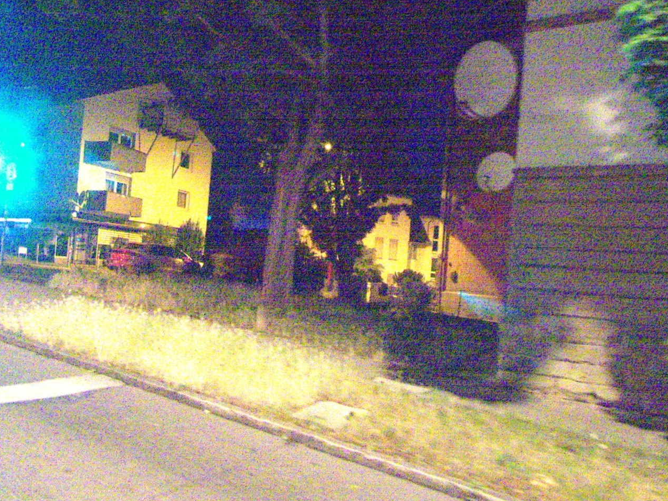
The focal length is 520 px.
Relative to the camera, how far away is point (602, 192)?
6.88m

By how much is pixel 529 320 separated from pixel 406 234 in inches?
1415

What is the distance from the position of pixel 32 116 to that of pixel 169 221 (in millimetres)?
10172

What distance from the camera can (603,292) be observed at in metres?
6.79

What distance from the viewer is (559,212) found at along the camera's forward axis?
7.10 meters

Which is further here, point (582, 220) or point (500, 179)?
point (500, 179)

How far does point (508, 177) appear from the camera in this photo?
809 cm

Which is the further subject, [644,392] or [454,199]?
[454,199]

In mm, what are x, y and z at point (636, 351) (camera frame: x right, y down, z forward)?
(3678, 1193, 6524)

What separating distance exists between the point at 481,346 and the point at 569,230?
4350 mm

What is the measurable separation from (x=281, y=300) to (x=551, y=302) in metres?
6.25

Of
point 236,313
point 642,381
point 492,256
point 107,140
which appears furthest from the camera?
point 107,140

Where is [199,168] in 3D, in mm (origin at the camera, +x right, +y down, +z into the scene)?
(-9707, -5683, 36946)

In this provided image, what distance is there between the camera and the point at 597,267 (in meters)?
6.85

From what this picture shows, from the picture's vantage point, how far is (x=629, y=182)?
22.1 ft

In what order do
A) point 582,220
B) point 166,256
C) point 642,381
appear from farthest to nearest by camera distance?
point 166,256, point 582,220, point 642,381

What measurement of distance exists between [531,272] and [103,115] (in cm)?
2877

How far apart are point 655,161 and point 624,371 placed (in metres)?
2.55

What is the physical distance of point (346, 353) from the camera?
27.4ft

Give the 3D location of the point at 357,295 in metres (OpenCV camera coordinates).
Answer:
(0.80, 1.52, 18.15)

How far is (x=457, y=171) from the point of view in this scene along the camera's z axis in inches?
884

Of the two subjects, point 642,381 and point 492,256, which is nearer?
point 642,381

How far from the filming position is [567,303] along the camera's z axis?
696cm
